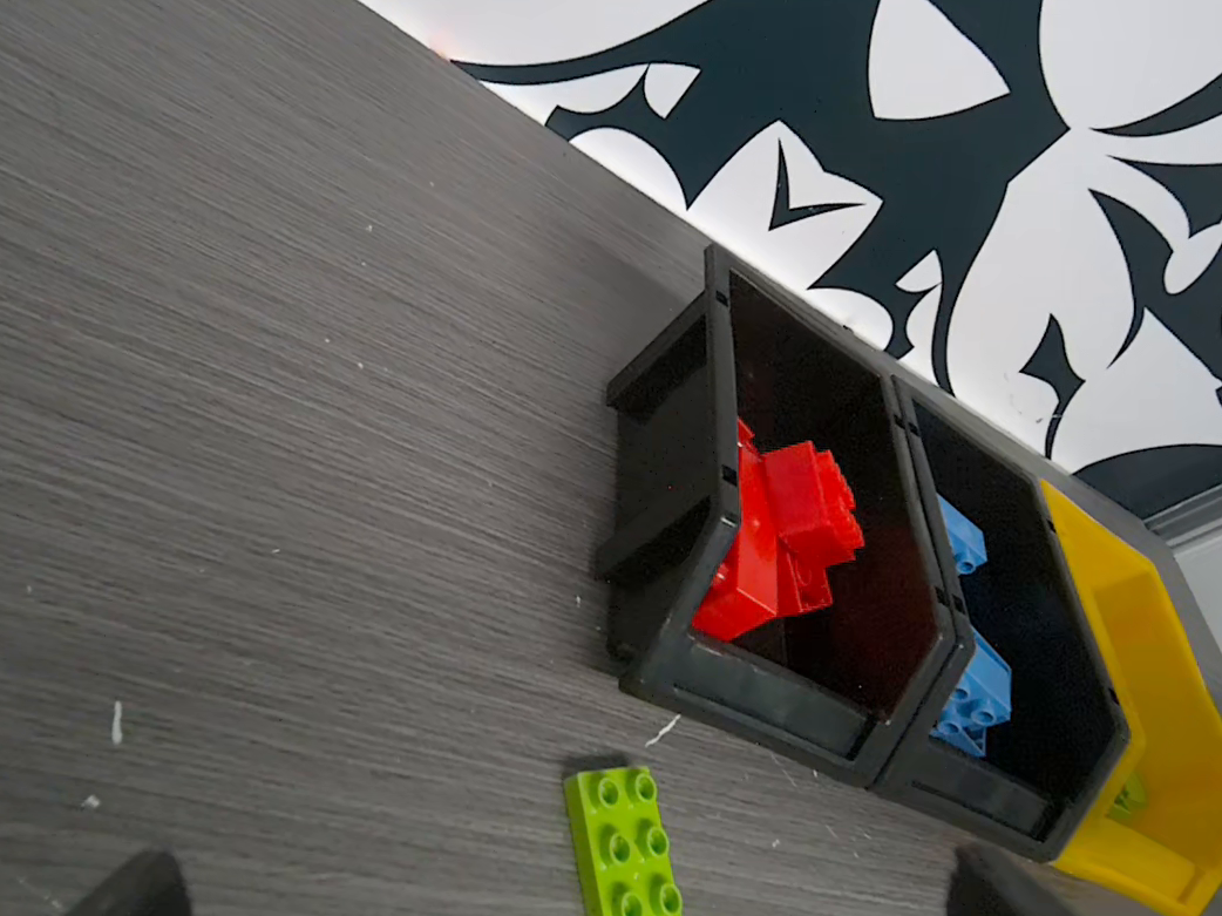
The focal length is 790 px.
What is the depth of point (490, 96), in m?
0.463
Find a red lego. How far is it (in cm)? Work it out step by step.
Pixel: (800, 536)
Edge pixels: (770, 620), (809, 443)
Size in the image = √((809 − 770)² + (620 − 443)²) = 181 px
Physical size ≈ 6.5 cm
Depth = focal length × physical size ÷ size in the image = 790 × 6.5 ÷ 181 = 28.4 cm
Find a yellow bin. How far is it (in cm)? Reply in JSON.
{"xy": [1167, 854], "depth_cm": 39.1}
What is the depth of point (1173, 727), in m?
0.435
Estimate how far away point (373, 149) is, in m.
0.380
